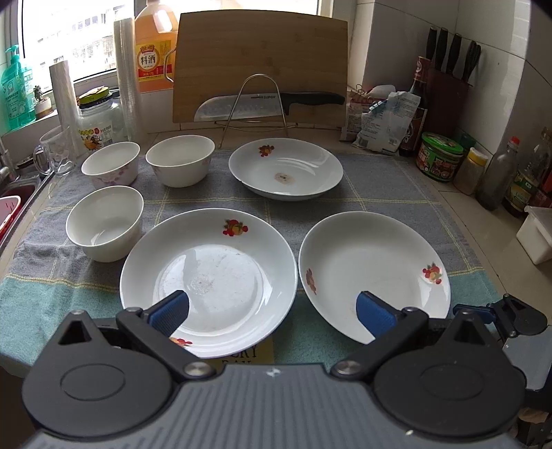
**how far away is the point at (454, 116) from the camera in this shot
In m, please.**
approx. 0.453 m

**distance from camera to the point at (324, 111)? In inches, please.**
approx. 18.4 in

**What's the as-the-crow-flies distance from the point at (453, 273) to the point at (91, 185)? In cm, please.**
approx. 60.3 cm

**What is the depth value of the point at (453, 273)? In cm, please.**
approx. 28.8 cm

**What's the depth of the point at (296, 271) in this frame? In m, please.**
approx. 0.245 m

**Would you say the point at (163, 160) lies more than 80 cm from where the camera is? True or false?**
false

